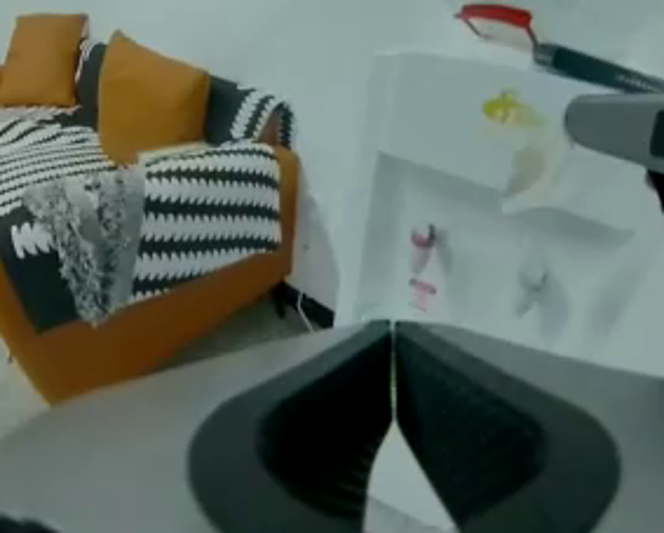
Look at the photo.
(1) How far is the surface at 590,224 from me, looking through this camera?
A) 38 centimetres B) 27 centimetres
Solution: B) 27 centimetres
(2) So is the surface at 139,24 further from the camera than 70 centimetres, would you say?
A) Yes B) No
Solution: A) Yes
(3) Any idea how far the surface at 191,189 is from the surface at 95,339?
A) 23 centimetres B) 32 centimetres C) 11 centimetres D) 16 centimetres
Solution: B) 32 centimetres
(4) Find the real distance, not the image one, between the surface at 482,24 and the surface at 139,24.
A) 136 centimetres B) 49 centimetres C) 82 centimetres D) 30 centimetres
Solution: A) 136 centimetres
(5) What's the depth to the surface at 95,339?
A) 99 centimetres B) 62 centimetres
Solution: B) 62 centimetres
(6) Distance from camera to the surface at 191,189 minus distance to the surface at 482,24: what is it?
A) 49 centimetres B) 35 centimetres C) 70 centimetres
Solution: B) 35 centimetres
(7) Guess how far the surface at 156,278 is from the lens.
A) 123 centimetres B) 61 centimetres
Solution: B) 61 centimetres
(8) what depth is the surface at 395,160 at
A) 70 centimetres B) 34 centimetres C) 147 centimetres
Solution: B) 34 centimetres
